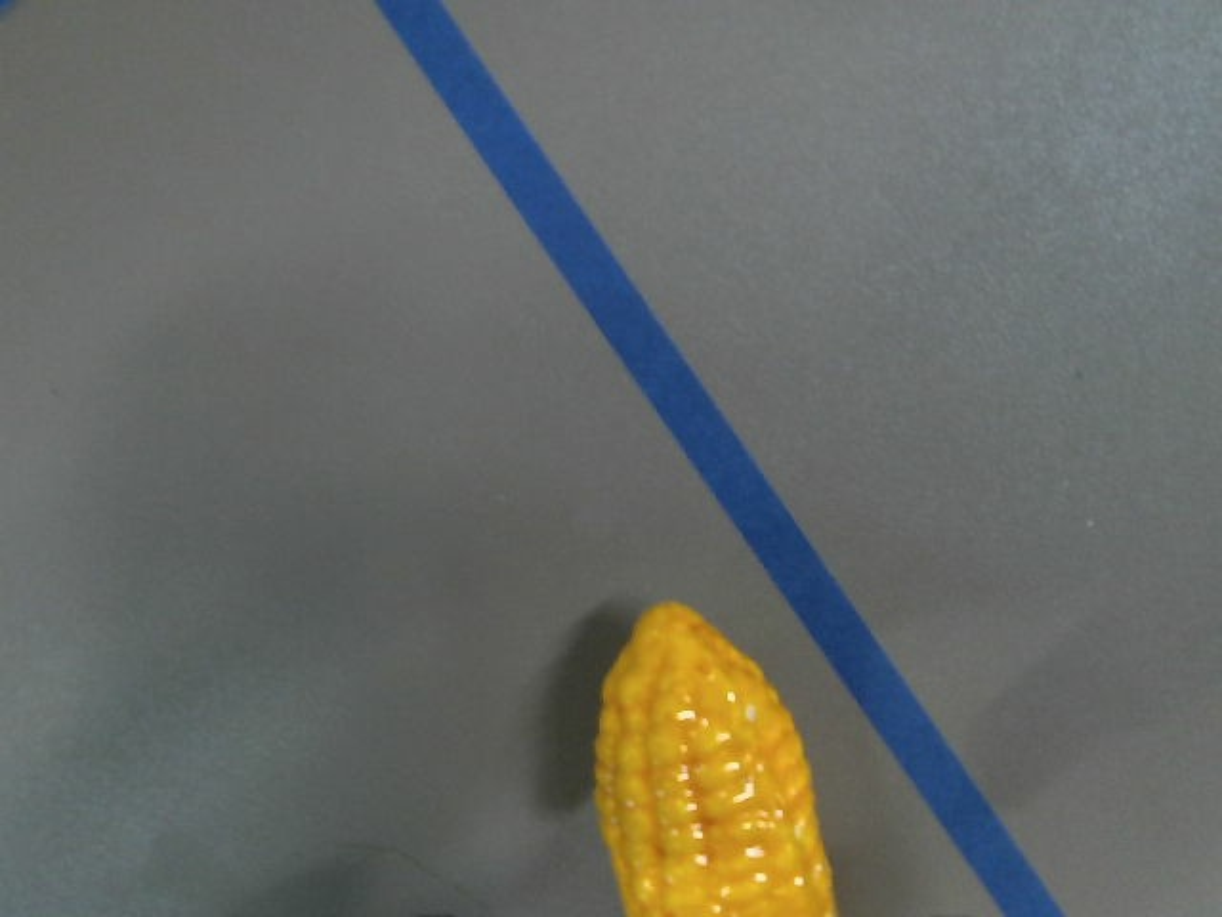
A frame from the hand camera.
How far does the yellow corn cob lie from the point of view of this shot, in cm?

Approximately 13.9 cm

